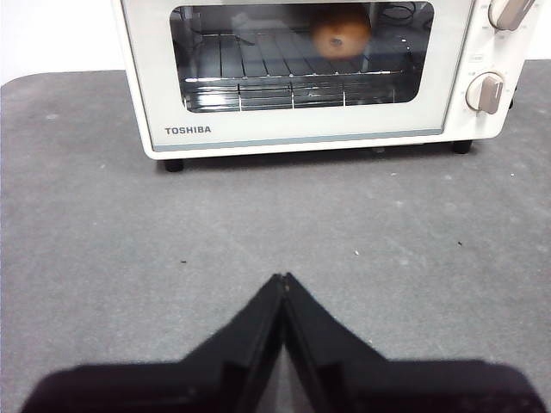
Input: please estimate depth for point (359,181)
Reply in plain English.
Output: Point (359,181) appears at a camera distance of 39.3 cm.
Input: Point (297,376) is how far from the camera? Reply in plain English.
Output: The range from the camera to point (297,376) is 10.4 cm.
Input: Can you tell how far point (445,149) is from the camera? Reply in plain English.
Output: The distance between the camera and point (445,149) comes out to 44.8 cm.
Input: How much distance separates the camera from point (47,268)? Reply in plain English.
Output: From the viewpoint of this photo, point (47,268) is 29.3 cm away.
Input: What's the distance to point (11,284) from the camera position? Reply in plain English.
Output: Point (11,284) appears at a camera distance of 28.0 cm.
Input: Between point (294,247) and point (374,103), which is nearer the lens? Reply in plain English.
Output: Measured from the camera, the closer of point (374,103) and point (294,247) is point (294,247).
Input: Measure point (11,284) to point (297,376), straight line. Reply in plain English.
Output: Between point (11,284) and point (297,376), the distance is 26.5 cm.
